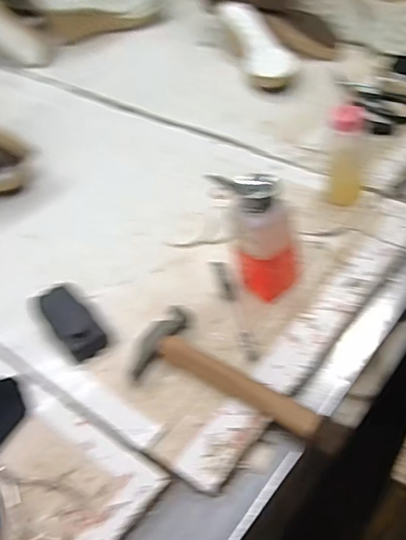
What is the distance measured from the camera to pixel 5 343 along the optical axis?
59.6 centimetres

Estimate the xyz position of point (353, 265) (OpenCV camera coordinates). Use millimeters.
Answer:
(175, -3, 570)

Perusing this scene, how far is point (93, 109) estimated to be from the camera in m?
0.94

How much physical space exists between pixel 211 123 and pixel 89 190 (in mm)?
224

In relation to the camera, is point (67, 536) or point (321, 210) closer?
point (67, 536)

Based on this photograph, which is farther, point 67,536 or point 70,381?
point 70,381

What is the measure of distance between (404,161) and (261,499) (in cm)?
49.7

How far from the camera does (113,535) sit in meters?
0.41

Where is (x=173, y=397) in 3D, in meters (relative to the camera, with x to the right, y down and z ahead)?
(-0.027, 0.127, 0.491)

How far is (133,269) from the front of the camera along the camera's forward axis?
2.120 ft

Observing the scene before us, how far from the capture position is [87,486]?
1.458 feet

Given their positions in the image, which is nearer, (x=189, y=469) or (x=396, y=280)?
(x=189, y=469)

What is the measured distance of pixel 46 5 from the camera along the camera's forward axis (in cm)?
109.9

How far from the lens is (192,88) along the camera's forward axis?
0.95 metres

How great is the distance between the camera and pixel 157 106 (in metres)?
0.93

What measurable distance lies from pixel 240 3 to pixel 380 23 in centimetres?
25.6

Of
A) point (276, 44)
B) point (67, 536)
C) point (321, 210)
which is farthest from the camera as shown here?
point (276, 44)

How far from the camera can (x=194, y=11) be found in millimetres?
1145

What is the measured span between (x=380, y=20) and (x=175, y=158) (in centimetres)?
42.7

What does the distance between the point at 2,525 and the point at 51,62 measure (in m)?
0.91

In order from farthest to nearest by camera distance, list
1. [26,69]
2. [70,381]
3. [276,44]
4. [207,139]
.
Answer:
[26,69] > [276,44] > [207,139] > [70,381]

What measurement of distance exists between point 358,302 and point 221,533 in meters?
0.28

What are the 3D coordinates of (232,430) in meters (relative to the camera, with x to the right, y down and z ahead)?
(0.028, 0.150, 0.453)
